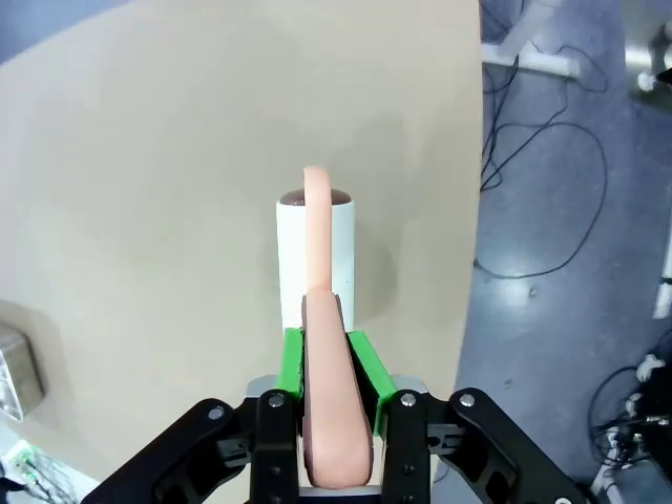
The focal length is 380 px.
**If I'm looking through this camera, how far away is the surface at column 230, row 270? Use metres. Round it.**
Maybe 0.30 m.

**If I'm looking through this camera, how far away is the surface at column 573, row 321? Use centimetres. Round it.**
Roughly 107 cm.

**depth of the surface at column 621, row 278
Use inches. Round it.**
Somewhere near 40 in.

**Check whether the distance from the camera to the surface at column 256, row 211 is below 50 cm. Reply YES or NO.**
YES.

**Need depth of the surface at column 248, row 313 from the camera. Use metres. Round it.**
The surface at column 248, row 313 sits about 0.31 m away.

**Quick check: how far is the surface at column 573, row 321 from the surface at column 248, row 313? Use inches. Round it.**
It's about 46 in.

